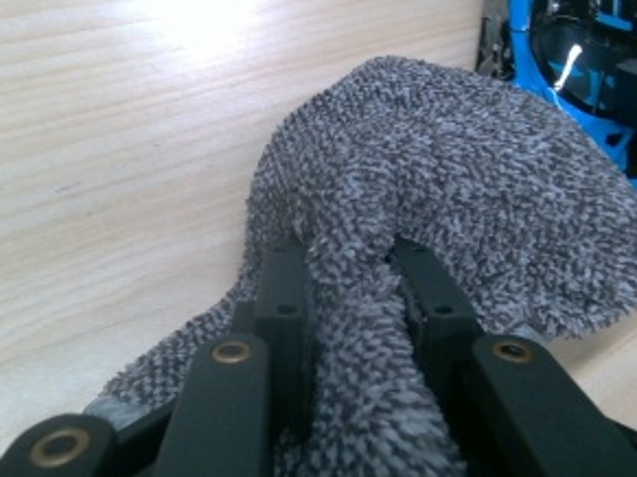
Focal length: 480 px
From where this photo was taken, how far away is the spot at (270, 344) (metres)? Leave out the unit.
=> 0.073
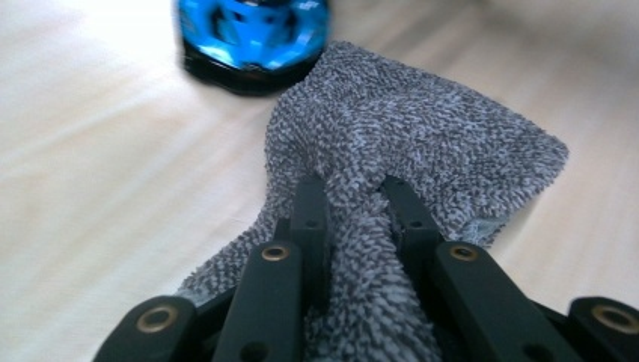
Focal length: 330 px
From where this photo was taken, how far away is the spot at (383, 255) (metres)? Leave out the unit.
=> 0.073
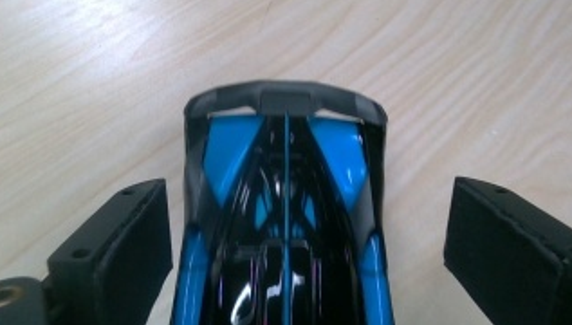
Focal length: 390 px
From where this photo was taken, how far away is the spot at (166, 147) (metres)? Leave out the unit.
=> 0.162
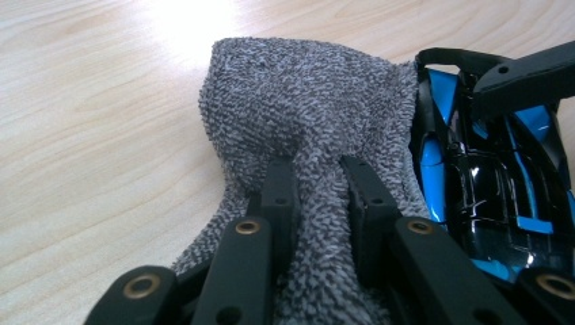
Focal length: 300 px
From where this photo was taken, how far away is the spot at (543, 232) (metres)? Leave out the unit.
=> 0.098
